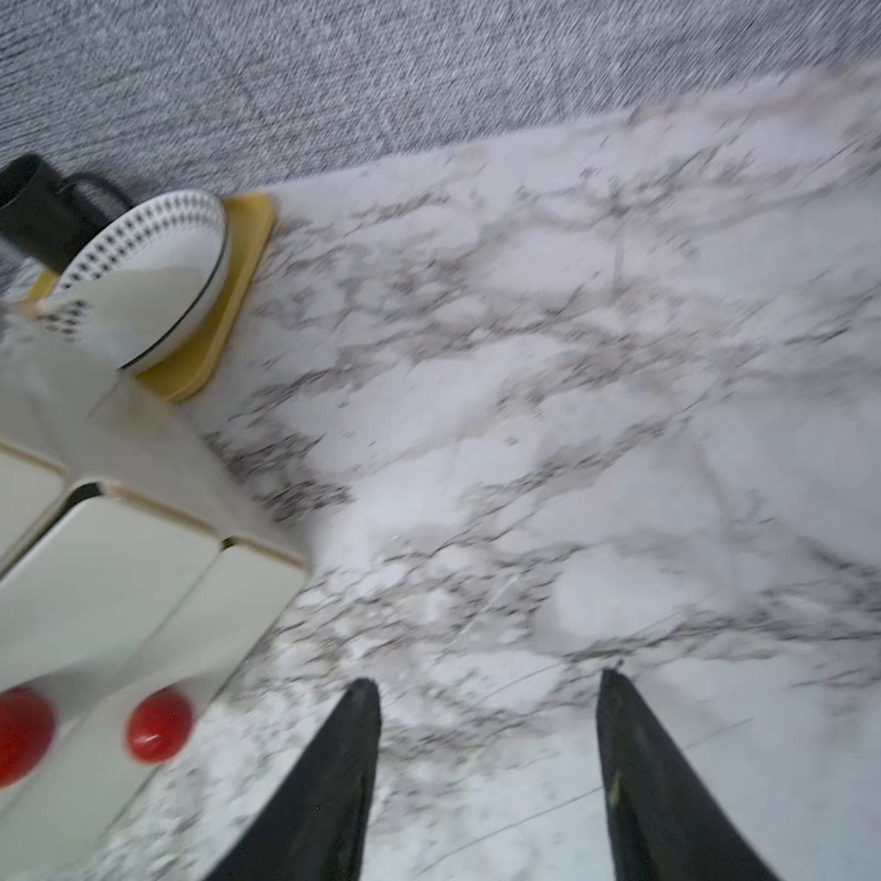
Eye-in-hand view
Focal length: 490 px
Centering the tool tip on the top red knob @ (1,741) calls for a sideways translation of 0.18 meters left.
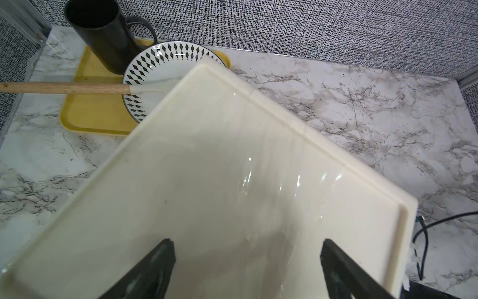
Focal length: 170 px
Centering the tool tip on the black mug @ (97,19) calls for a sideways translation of 0.27 meters left.
